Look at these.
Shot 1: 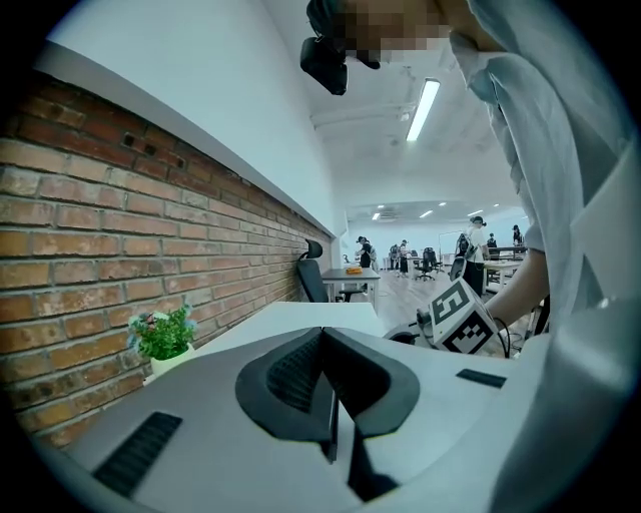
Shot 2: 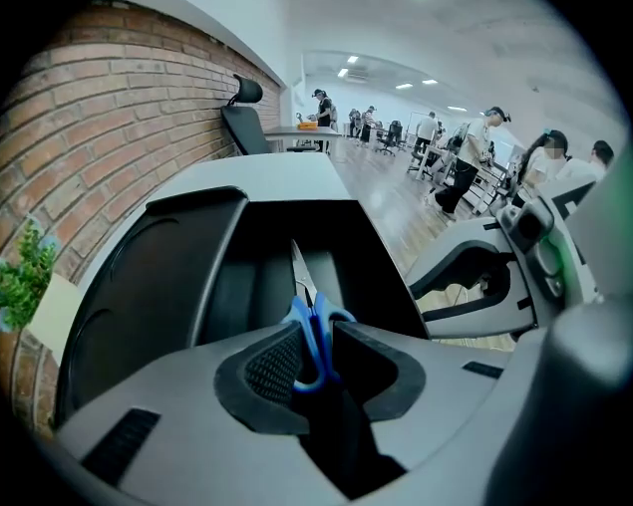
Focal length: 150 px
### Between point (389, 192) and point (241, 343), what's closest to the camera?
Point (241, 343).

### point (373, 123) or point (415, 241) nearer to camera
Point (415, 241).

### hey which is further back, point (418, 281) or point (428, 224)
Point (428, 224).

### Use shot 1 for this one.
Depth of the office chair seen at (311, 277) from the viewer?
4.6 ft.

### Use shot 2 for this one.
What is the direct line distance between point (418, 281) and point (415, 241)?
5.6 ft.

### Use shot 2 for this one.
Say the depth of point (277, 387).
0.2 ft.

